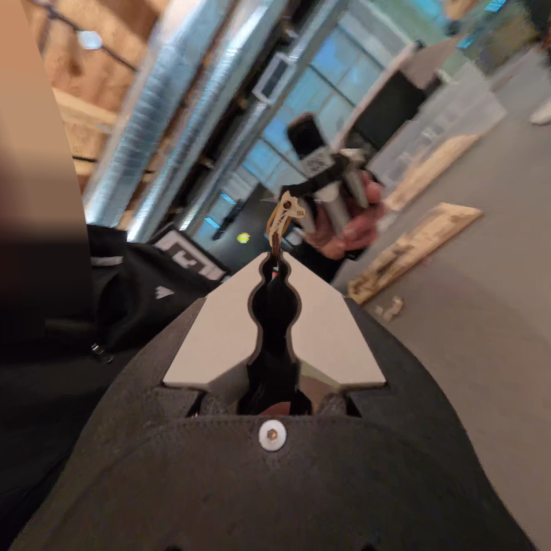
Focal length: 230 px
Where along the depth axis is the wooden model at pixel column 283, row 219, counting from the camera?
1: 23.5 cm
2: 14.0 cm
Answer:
2: 14.0 cm
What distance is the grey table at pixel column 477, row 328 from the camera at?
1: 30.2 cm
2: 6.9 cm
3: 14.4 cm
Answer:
3: 14.4 cm
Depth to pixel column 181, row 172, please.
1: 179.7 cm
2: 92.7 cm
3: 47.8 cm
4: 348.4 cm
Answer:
4: 348.4 cm
